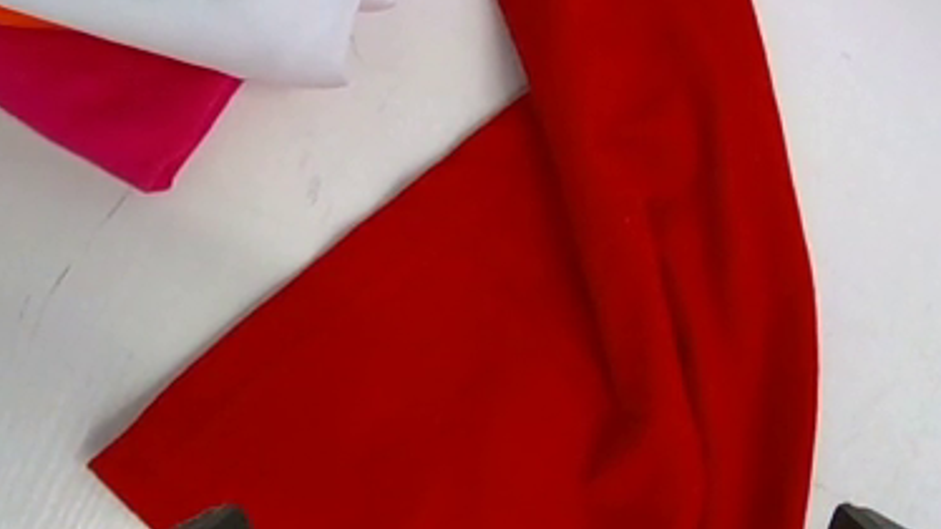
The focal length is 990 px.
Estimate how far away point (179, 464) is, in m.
0.31
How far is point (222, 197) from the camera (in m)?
0.32
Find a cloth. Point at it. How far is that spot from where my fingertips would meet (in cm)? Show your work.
Where the fingertips would meet: at (536, 527), depth ≈ 14.9 cm
Cloth: at (509, 434), depth ≈ 35.8 cm
Forward = object depth - fingertip depth = 35.8 - 14.9 = 20.9 cm
Right of the fingertips ≈ -1.2 cm
Down from the fingertips ≈ -1.0 cm
Total distance = √(forward² + right² + down²) = √(20.9² + (-1.2)² + (-1.0)²) = 21.0 cm
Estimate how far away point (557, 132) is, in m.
0.35
